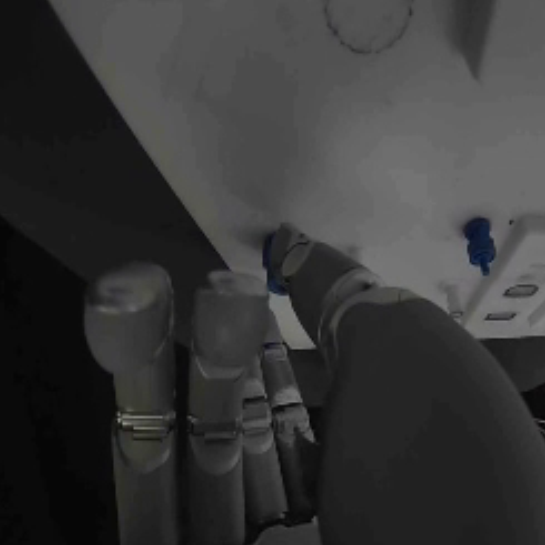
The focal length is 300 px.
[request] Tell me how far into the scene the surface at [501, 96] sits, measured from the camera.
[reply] Depth: 7.3cm.
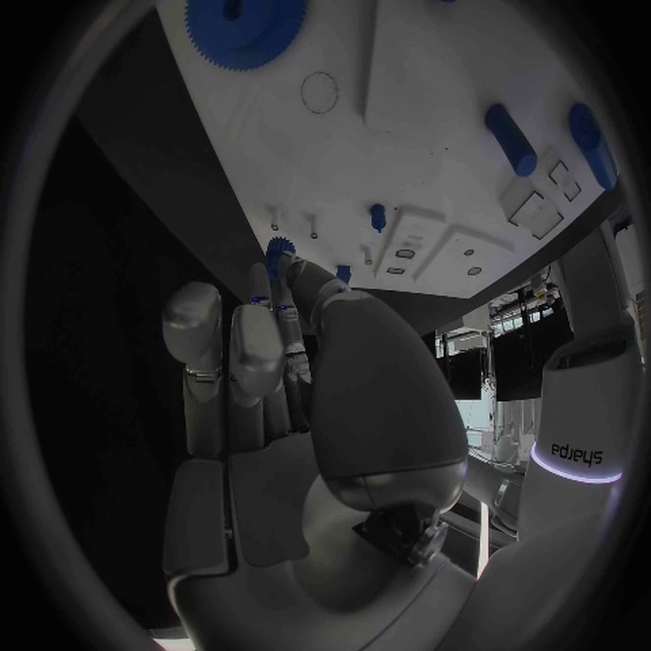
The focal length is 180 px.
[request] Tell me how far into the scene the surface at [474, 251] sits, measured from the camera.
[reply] Depth: 17.1cm.
